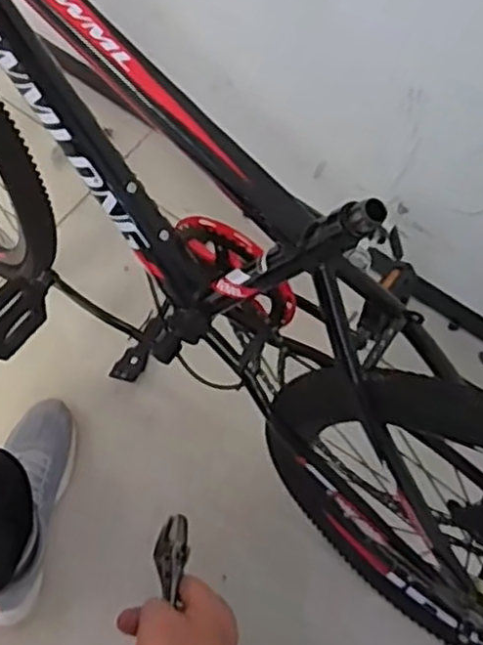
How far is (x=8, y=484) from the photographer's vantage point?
771 millimetres

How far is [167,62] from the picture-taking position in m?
1.032

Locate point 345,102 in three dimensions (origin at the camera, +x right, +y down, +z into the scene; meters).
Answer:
(0.135, -0.292, 0.936)

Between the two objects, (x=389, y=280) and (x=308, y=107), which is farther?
(x=308, y=107)

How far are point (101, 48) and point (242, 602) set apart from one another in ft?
2.457

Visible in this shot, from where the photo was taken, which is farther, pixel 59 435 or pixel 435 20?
pixel 59 435

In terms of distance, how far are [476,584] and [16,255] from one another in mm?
665

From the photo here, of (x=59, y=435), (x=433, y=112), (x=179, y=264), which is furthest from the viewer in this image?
(x=59, y=435)

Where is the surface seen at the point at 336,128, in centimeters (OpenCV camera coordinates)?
(12.9, -26.9, 98.0)

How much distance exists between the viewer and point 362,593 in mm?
1005

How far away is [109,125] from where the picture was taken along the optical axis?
1228 mm

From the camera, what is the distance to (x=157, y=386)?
1.038 metres

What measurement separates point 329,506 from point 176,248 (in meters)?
0.448

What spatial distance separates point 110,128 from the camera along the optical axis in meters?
1.226

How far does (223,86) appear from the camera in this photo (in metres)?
1.015

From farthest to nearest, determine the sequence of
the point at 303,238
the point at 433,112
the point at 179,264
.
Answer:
the point at 433,112 → the point at 179,264 → the point at 303,238

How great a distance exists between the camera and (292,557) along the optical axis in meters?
1.010

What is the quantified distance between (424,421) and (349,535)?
1.042 ft

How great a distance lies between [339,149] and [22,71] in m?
0.523

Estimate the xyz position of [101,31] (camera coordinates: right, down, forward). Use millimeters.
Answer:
(-110, -232, 531)

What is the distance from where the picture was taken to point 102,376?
3.428 ft

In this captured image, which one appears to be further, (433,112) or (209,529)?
(209,529)

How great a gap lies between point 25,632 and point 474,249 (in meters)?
0.793
